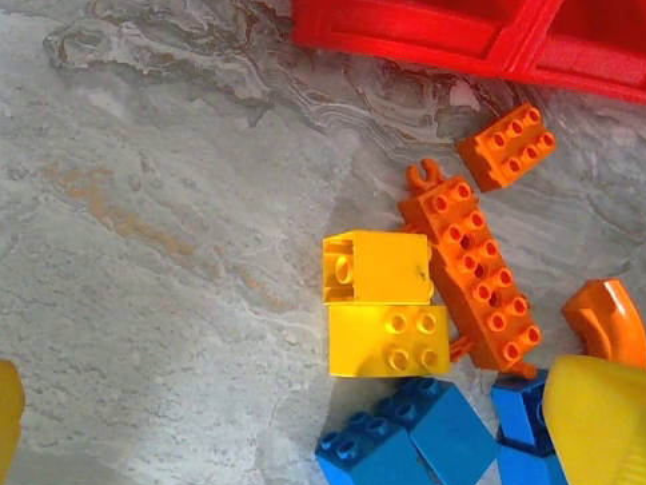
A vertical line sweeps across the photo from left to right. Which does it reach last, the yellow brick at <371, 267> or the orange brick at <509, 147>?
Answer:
The orange brick
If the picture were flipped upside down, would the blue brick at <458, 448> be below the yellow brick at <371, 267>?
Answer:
No
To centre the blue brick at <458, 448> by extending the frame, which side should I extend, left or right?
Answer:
Right
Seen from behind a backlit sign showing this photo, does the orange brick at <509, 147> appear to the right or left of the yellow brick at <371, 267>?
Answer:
Left
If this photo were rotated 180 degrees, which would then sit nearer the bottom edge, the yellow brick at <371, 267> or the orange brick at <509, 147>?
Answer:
The orange brick
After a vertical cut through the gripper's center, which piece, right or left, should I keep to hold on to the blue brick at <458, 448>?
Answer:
Right
